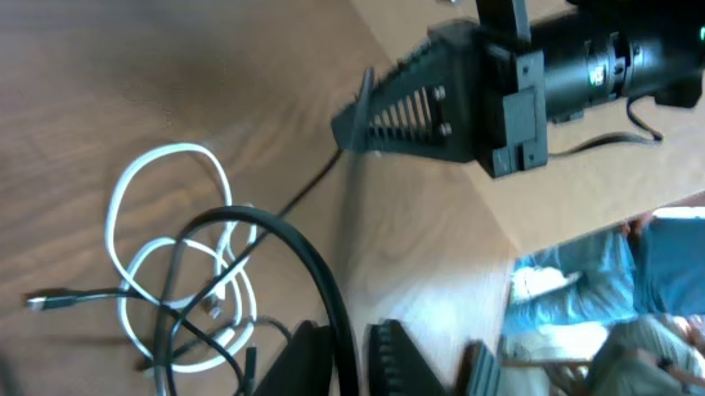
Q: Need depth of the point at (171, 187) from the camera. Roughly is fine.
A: roughly 38 centimeters
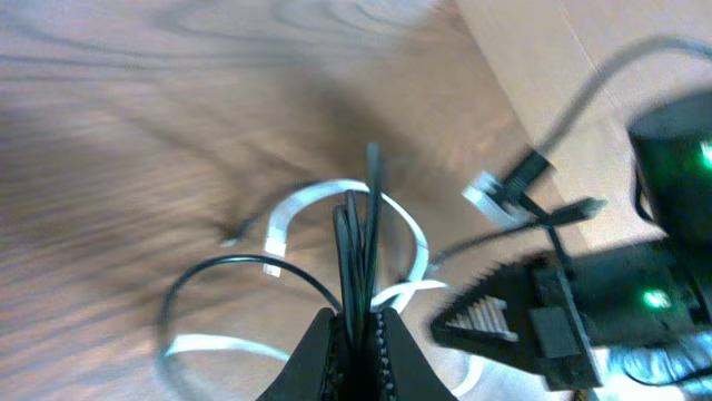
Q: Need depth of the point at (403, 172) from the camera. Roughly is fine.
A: roughly 46 centimeters
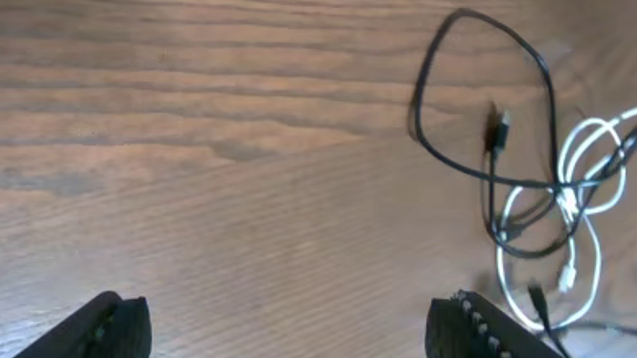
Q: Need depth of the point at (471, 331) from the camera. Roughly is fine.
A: roughly 9 centimeters
